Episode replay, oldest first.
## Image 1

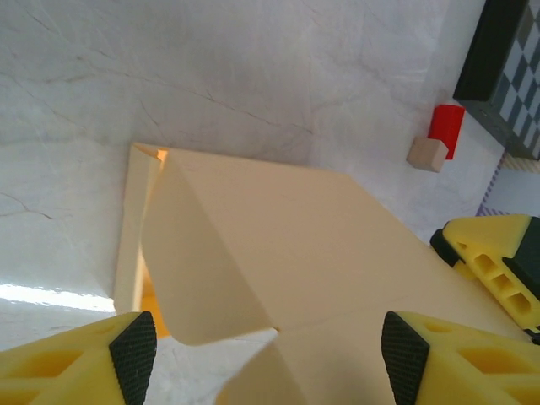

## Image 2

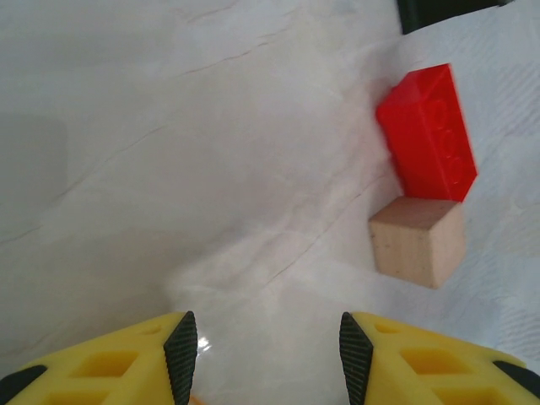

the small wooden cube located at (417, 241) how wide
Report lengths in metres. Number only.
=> 0.043
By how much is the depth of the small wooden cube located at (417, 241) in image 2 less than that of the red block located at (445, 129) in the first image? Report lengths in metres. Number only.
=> 0.250
